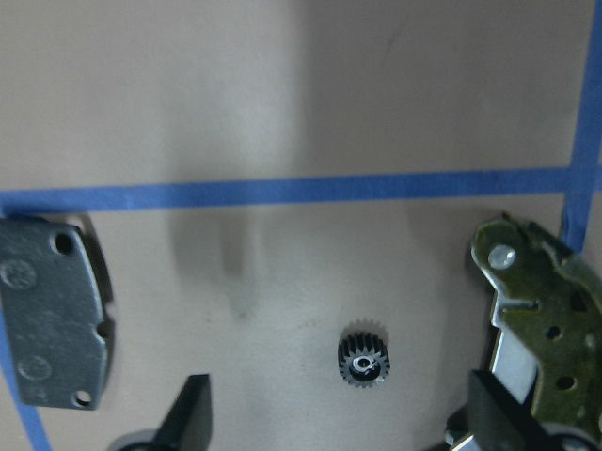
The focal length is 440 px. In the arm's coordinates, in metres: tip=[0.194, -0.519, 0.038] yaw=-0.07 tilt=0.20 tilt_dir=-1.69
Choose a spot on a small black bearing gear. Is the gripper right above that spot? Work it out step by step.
Small black bearing gear: at (364, 365)
Spot straight below the gripper: (333, 340)
Offset right in the image ≈ 0.013 m
Offset up in the image ≈ -0.009 m
Image right, in the arm's axes = (cos(yaw), sin(yaw)) = (cos(-0.07), sin(-0.07)) = (0.998, -0.070)
Image up, in the arm's axes = (-sin(yaw), cos(yaw)) = (0.070, 0.998)
Move = offset right × image right + offset up × image up = 0.013 × (0.998, -0.070) + (-0.009) × (0.070, 0.998) = (0.012, -0.010) m
Target = tip + move = (0.194, -0.519) + (0.012, -0.010) = (0.206, -0.529) m
Length of the move = √(0.012² + (-0.010)²) = 0.016 m
Lined up (within 0.02 m)? 0.016 < 0.02, so yes
